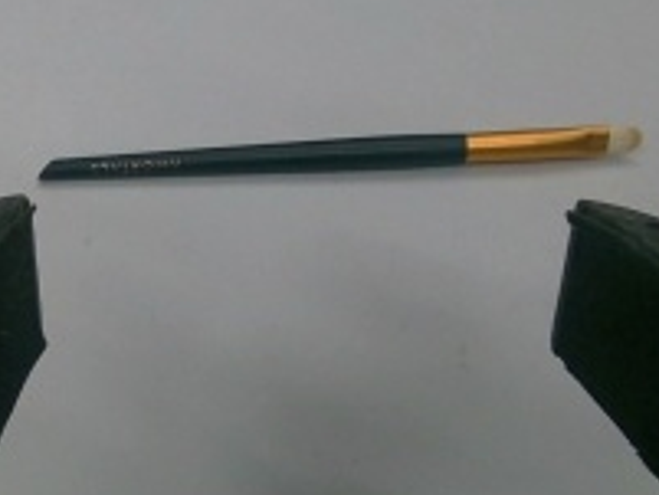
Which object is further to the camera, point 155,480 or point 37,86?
point 37,86

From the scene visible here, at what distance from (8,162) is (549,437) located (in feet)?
0.48

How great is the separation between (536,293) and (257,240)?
6.5 centimetres

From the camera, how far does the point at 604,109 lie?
19.7 centimetres

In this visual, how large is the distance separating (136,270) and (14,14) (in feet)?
0.34

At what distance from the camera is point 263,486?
0.14m

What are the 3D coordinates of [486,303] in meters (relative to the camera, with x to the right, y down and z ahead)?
(0.035, 0.012, 0.166)

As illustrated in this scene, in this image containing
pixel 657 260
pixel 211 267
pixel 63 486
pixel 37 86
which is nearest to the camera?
pixel 657 260

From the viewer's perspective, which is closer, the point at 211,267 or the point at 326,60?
the point at 211,267

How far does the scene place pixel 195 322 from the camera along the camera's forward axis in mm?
161

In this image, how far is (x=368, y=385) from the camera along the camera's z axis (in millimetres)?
155

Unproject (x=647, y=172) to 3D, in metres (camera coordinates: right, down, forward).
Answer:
(0.078, -0.019, 0.187)

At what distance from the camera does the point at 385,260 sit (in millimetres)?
171

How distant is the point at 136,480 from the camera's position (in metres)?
0.14

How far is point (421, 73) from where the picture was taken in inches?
7.97

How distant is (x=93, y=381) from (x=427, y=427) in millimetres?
72

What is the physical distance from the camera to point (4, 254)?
8.5cm
